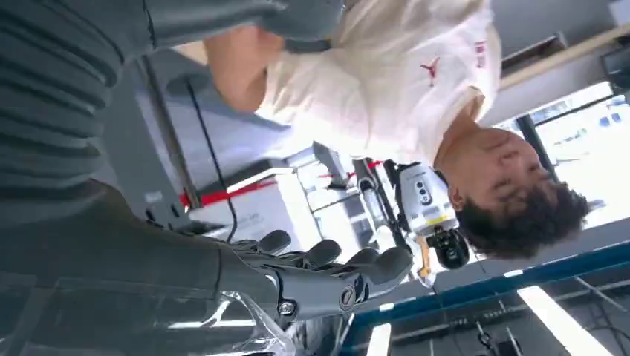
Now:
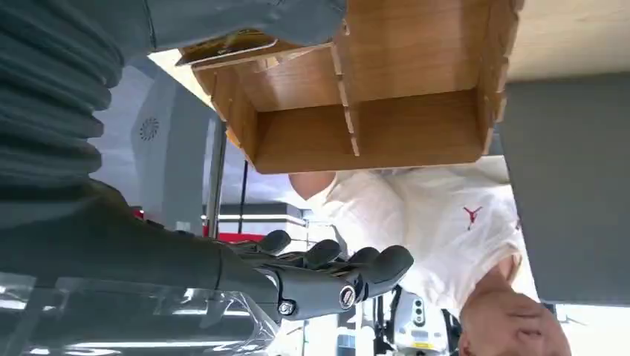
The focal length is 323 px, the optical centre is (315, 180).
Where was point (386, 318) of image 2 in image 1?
[396, 212]
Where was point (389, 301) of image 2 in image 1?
[392, 195]
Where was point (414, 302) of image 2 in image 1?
[415, 185]
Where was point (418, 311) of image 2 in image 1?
[422, 192]
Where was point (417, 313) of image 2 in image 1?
[421, 194]
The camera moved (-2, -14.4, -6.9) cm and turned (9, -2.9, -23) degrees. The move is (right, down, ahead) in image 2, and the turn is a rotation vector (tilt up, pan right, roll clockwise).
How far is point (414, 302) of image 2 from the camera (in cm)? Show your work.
Match in image 1: (415, 185)
Lens distortion: small
With the camera's turn undone = (415, 185) rotated by (-9, 2.9, 23) degrees = (415, 279)
Disparity in y = 279 - 302 = -23 px
Pixels from centre = 279 - 180 = 99 px
Depth = (focal length × move down - pixels from centre × move ahead) / disparity = (323 × (-14.4) - 99 × (-6.9)) / (-23) = (-4651.2 - (-683.1)) / (-23) = -3968.1 / (-23) = 172.5 cm
